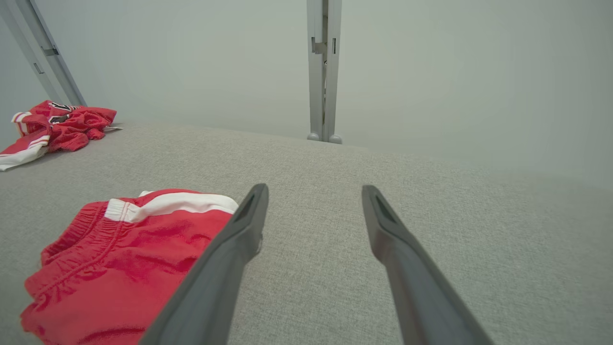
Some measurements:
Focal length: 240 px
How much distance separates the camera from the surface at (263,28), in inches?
about 24.2 inches
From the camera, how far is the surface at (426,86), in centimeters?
about 58.4 centimeters
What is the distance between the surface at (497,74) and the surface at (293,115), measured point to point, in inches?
about 20.5 inches
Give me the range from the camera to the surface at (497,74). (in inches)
about 20.8 inches
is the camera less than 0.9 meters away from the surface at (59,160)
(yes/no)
yes
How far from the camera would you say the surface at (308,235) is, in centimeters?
about 24.5 centimeters
